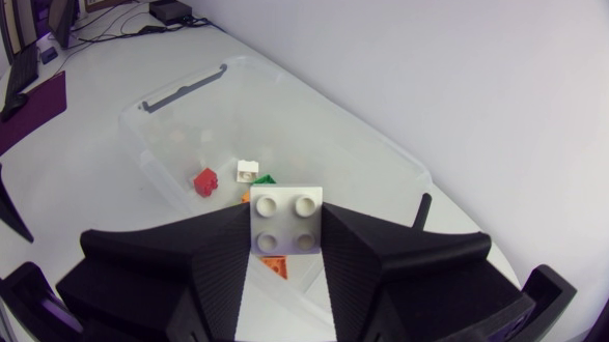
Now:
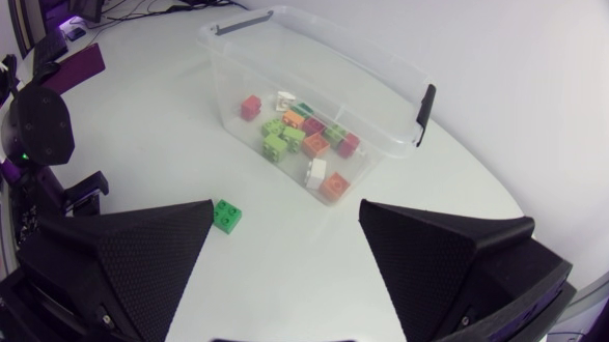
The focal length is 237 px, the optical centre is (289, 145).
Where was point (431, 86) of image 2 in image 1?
[426, 195]
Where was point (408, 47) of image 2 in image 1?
[403, 91]
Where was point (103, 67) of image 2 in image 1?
[64, 107]
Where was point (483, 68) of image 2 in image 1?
[491, 123]
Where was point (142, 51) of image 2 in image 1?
[104, 88]
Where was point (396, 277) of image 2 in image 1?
on the gripper
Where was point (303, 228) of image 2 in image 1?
[259, 330]
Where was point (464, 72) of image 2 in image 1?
[467, 125]
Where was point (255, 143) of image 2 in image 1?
hidden
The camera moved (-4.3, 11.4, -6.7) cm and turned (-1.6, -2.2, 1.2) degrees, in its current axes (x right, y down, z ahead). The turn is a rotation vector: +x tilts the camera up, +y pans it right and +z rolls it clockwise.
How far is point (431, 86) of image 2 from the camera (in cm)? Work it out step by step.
Match in image 1: (426, 195)
Lens distortion: too large to triangulate
Estimated depth ≈ 25.1 cm
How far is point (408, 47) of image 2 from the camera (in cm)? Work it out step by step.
Match in image 1: (403, 91)
Lens distortion: too large to triangulate
Estimated depth ≈ 49.8 cm
